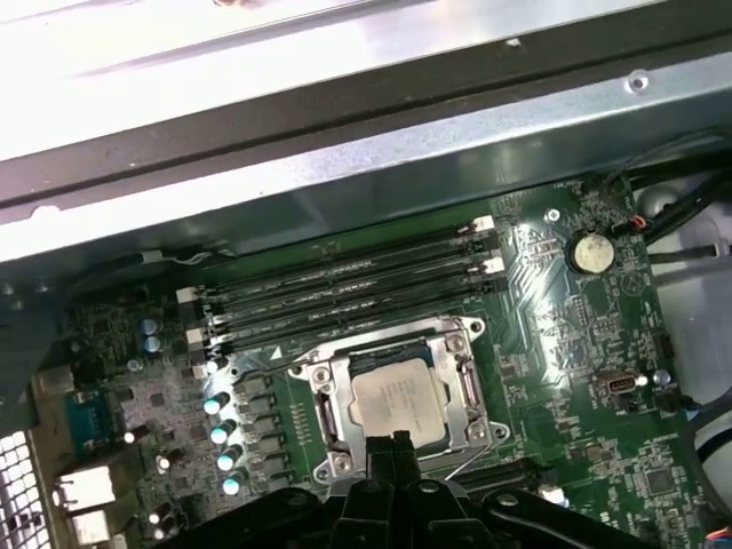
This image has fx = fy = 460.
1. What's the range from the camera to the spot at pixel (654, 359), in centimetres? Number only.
23.3
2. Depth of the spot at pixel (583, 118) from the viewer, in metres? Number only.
0.085
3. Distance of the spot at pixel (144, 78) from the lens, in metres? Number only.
0.258
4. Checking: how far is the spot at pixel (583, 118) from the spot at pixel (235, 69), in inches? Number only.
9.0
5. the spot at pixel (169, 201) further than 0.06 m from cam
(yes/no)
Yes.
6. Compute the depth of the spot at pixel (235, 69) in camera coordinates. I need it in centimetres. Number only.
25.9
